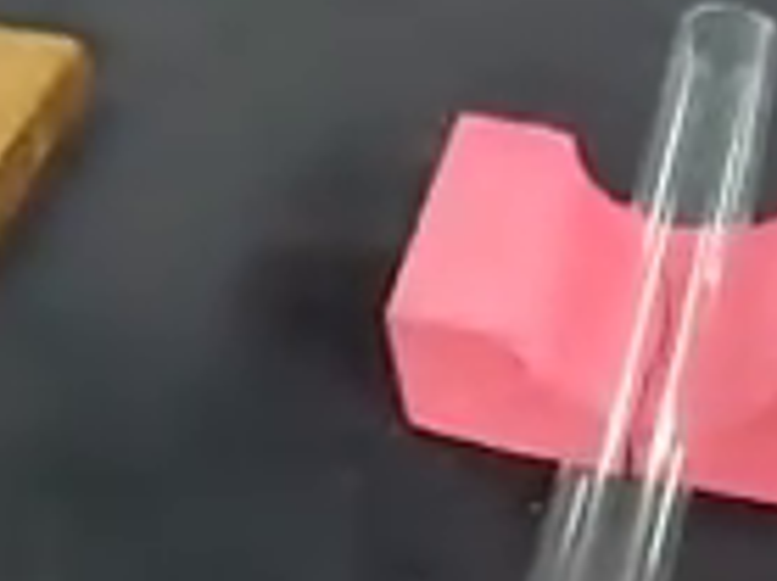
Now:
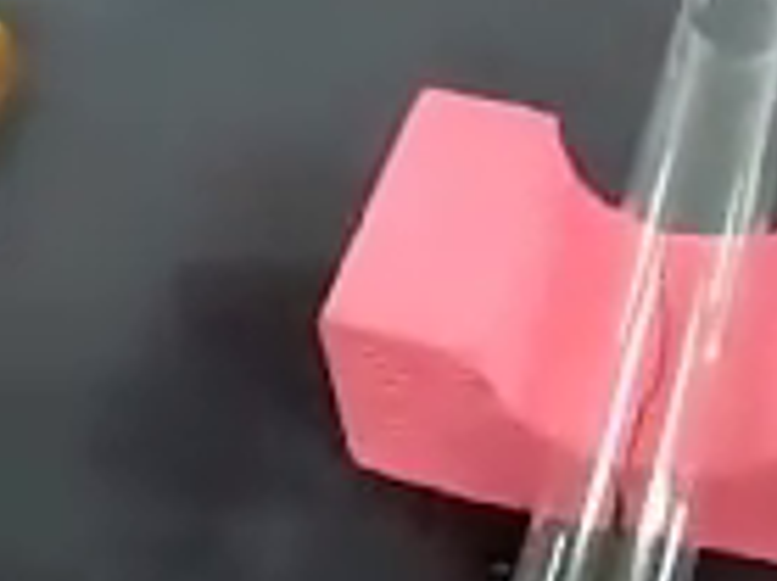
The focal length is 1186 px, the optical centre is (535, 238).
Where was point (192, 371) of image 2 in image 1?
[270, 348]
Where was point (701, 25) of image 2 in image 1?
[696, 47]
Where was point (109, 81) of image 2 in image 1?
[178, 89]
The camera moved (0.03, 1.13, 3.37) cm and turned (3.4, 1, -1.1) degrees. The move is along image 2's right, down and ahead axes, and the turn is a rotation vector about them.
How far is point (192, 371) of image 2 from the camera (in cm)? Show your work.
Same point in image 1: (270, 348)
Lens distortion: too large to triangulate
Depth by eye ≈ 18.0 cm
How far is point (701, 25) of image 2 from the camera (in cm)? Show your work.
Same point in image 1: (696, 47)
Lens distortion: small
Corrected for the turn = (696, 47) rotated by (-3.4, -1, 1.1) degrees = (677, 122)
Disparity in y = 122 - 25 = 97 px
Pixels from centre = 122 - 238 = -116 px
Depth = (focal length · move down - pixels from centre · move ahead) / disparity = (1186 · 1.13 - (-116) · 3.37) / 97 = (1340.18 - (-390.92)) / 97 = 1731.1 / 97 = 17.8 cm
